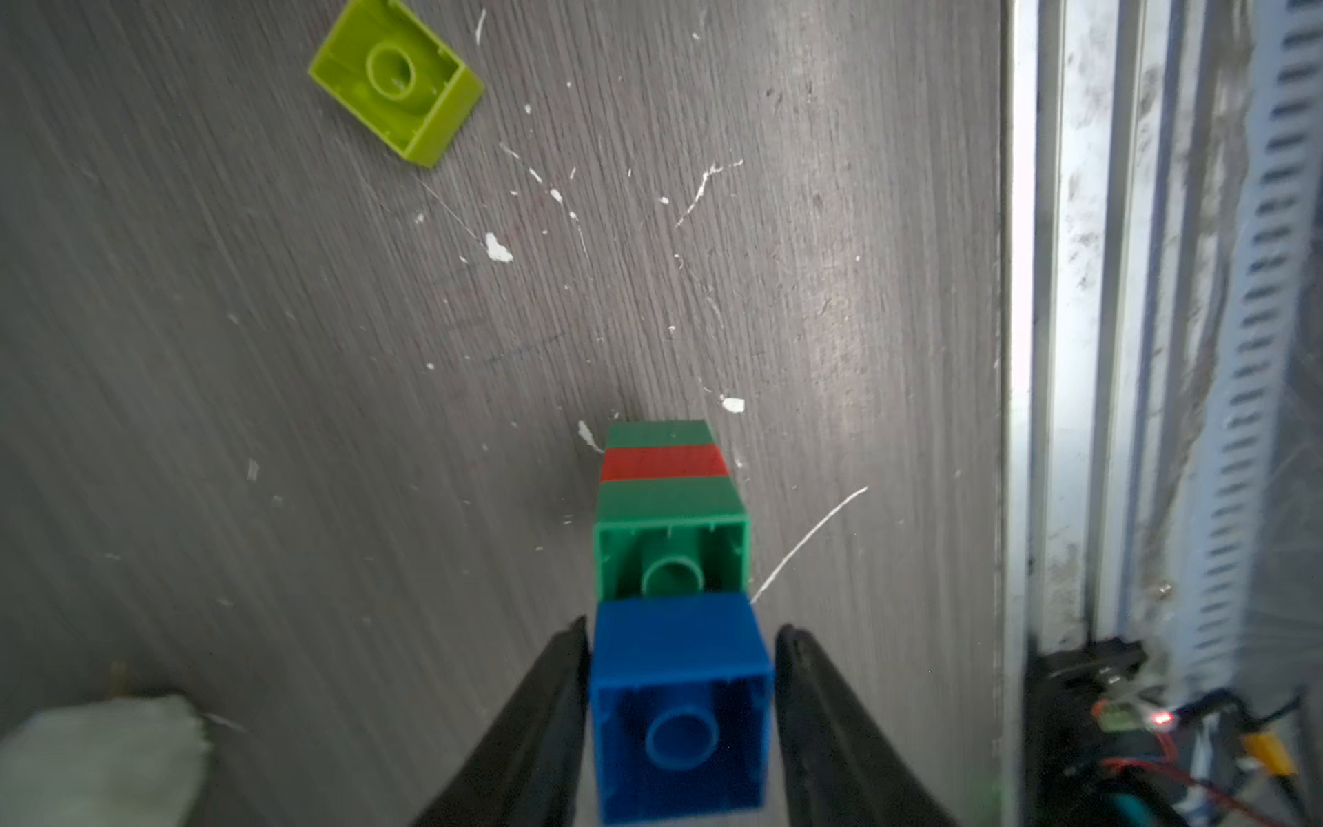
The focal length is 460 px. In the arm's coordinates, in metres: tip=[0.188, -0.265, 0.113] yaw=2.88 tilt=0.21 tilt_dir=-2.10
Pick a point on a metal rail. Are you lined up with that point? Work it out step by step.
Metal rail: at (1075, 358)
Where the gripper would land: (674, 660)
Offset right in the image ~ 0.180 m
Offset up in the image ~ 0.036 m
Image right, in the arm's axes = (cos(yaw), sin(yaw)) = (cos(2.88), sin(2.88)) = (-0.966, 0.259)
Image up, in the arm's axes = (-sin(yaw), cos(yaw)) = (-0.259, -0.966)
Move = offset right * image right + offset up * image up = 0.180 * (-0.966, 0.259) + 0.036 * (-0.259, -0.966) = (-0.183, 0.012) m
Target = tip + move = (0.188, -0.265) + (-0.183, 0.012) = (0.005, -0.253) m
Length of the move = sqrt((-0.183)**2 + 0.012**2) = 0.183 m
Lined up (within 0.02 m)? 0.183 >= 0.02, so no
